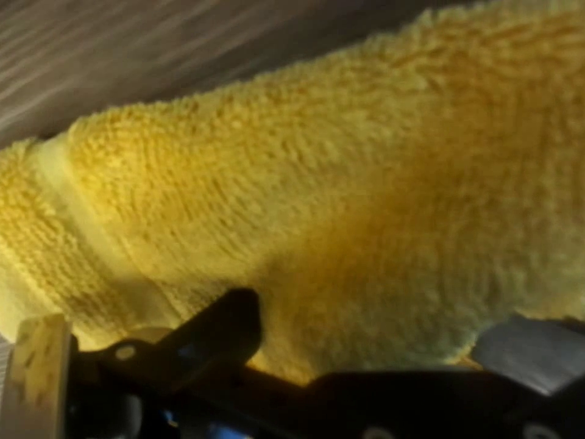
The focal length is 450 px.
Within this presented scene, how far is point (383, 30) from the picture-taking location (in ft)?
0.327

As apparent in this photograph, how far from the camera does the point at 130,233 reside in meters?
0.124

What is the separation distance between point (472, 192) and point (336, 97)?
40 millimetres

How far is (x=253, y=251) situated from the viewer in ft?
0.409

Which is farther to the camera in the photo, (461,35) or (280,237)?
(280,237)

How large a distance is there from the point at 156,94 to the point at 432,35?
6.6cm

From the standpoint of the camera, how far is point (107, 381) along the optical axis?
0.299ft

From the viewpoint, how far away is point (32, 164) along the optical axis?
11.6 cm

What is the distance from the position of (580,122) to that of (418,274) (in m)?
0.049

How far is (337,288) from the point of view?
0.122 metres

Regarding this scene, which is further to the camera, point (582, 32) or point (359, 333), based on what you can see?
point (359, 333)

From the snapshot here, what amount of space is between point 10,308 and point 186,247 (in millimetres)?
63

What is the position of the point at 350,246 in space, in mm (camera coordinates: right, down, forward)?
(15, 7, 120)

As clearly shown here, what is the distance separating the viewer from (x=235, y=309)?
0.121 meters

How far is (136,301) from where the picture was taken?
5.40 inches

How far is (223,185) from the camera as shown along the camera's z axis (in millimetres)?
111

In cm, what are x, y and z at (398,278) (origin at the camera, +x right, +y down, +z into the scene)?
(2.7, 1.5, 11.6)

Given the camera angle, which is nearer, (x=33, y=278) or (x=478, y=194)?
(x=478, y=194)

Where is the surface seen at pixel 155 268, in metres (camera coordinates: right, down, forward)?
(-0.040, 0.014, 0.131)

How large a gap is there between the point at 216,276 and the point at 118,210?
0.108 ft

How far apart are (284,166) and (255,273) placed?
0.119 feet
